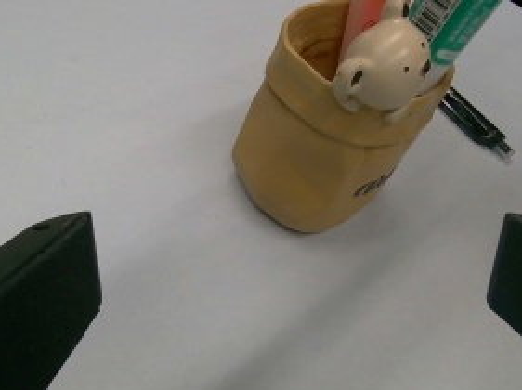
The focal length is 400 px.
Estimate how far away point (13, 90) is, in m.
0.21
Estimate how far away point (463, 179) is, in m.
0.24
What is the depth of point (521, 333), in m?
0.09
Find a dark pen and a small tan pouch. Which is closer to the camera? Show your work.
Dark pen: at (470, 121), depth: about 26.6 cm
Small tan pouch: at (318, 153), depth: about 15.7 cm
Depths: 15.7 < 26.6
Answer: small tan pouch
